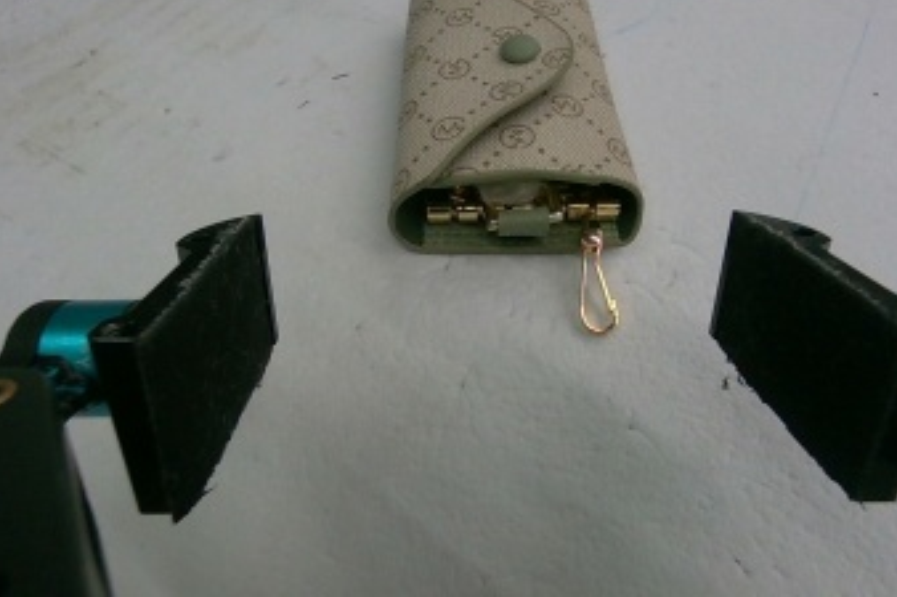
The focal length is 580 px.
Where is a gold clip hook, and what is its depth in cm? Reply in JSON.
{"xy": [590, 237], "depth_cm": 14.6}
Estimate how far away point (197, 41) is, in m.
0.209
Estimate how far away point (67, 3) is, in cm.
22.5
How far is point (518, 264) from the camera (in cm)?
14.8
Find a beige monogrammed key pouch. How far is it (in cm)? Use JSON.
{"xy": [513, 171], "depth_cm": 13.2}
